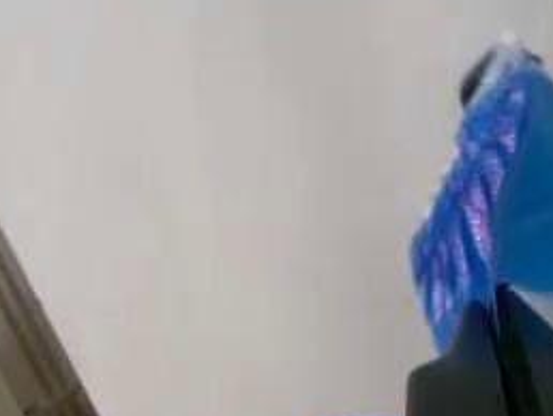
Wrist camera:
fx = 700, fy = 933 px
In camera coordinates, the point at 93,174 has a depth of 0.817m.
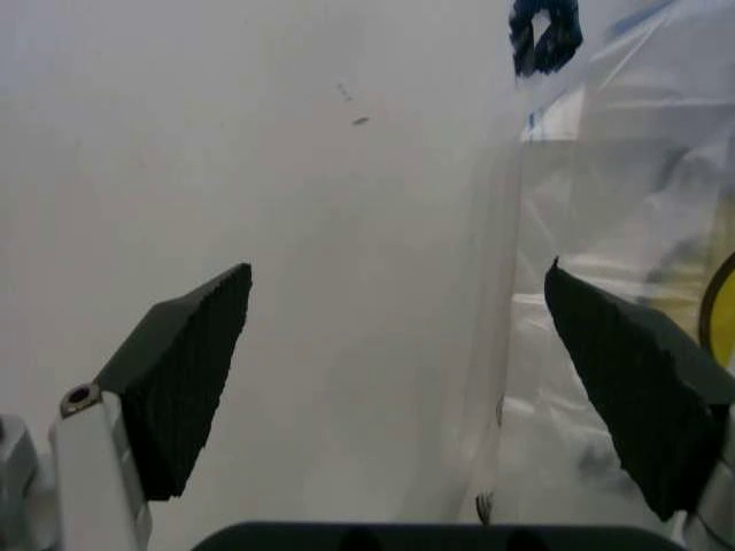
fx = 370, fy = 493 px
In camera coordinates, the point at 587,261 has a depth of 0.277m.
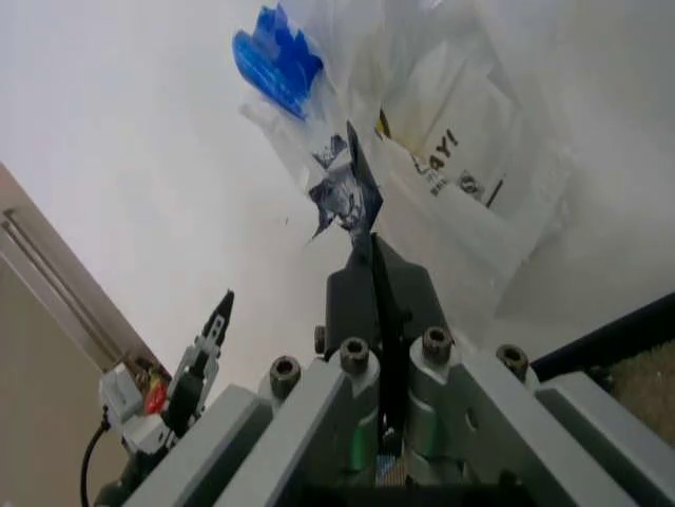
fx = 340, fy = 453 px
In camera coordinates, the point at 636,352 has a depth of 0.479m.
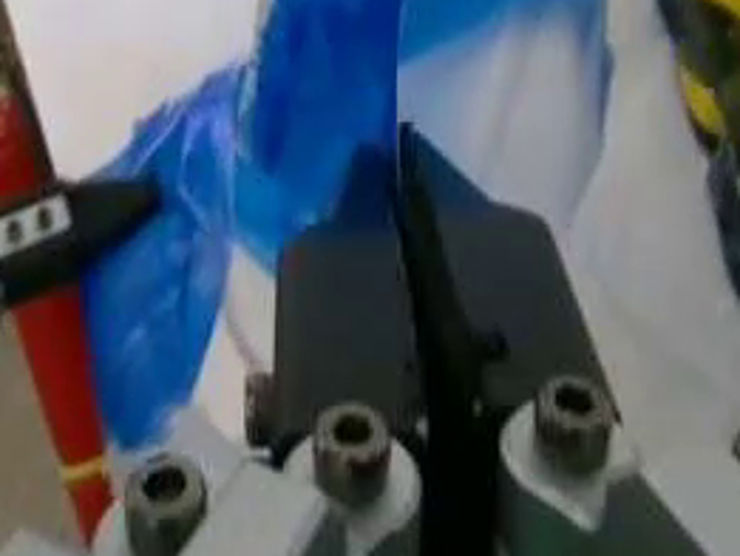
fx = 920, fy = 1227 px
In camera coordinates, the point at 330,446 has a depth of 0.089m.
